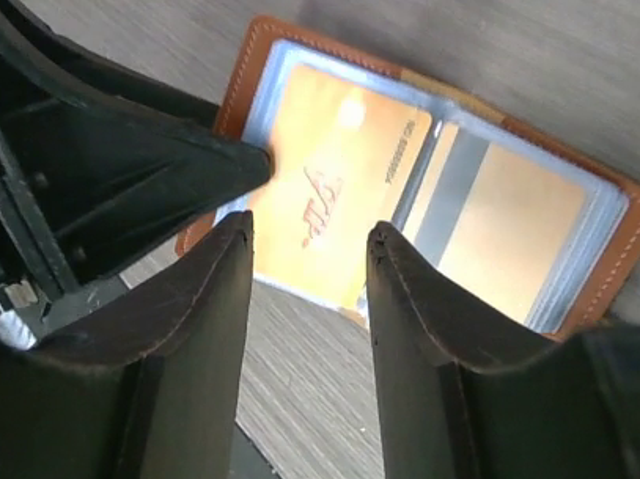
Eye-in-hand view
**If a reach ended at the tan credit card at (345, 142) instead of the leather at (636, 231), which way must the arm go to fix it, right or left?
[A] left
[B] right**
[B] right

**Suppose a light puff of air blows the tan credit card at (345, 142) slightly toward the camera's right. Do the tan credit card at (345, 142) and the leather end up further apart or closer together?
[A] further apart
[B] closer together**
[B] closer together

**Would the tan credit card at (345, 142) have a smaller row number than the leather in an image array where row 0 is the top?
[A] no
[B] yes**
[B] yes

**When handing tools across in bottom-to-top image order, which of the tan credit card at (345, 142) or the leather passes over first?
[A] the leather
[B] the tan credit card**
[A] the leather

